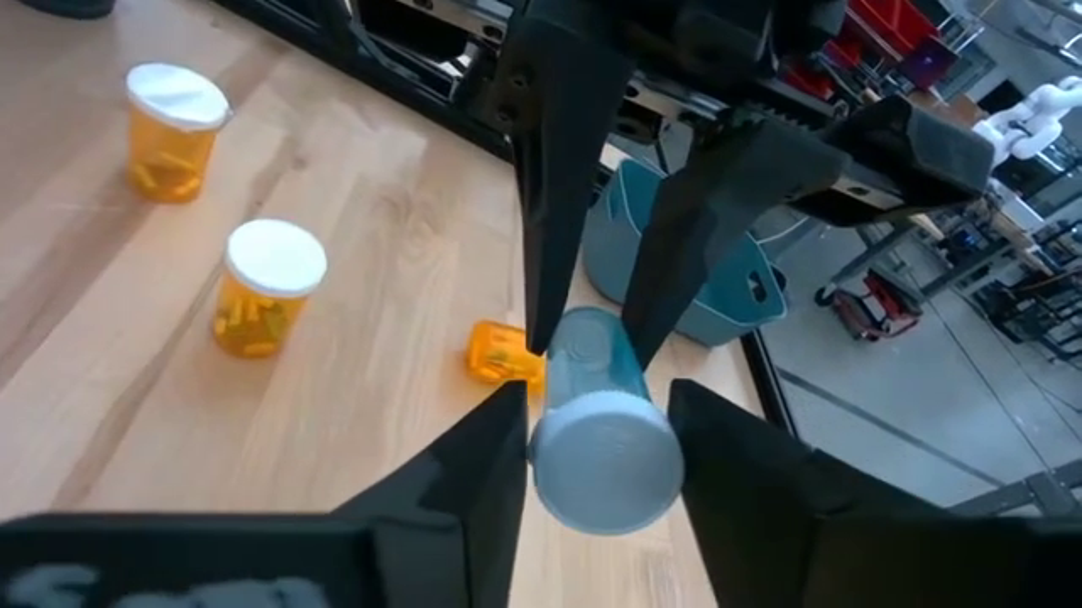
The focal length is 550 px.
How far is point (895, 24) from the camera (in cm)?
358.7
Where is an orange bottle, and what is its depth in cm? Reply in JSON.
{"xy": [501, 362], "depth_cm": 36.5}
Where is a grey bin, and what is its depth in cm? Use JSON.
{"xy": [737, 303], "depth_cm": 58.6}
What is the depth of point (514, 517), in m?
0.089
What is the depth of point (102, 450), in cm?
23.1
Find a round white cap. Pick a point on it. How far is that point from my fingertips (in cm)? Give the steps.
Where the fingertips would meet: pixel (597, 399), depth: about 10.9 cm
Round white cap: pixel (606, 456), depth: about 9.2 cm
Ahead = object depth - fingertip depth = 9.2 - 10.9 = -1.7 cm
Right of the fingertips: about 0.0 cm
Down from the fingertips: about 0.7 cm
Straight-line distance = sqrt(ahead^2 + right^2 + down^2) = sqrt((-1.7)^2 + 0.0^2 + 0.7^2) = 1.8 cm
